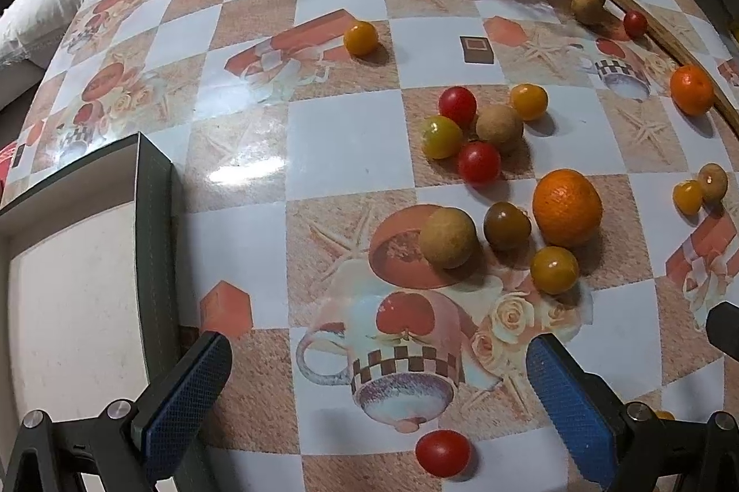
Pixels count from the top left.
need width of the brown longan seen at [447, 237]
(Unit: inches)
1.0 in.

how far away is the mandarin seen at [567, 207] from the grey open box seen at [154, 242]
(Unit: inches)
7.8 in.

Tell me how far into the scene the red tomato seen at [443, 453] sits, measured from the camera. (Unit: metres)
0.126 m.

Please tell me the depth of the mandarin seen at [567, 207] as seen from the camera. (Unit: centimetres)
14.0 cm.

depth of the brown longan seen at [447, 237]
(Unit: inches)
5.8 in.

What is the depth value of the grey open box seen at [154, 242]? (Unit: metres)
0.154 m.

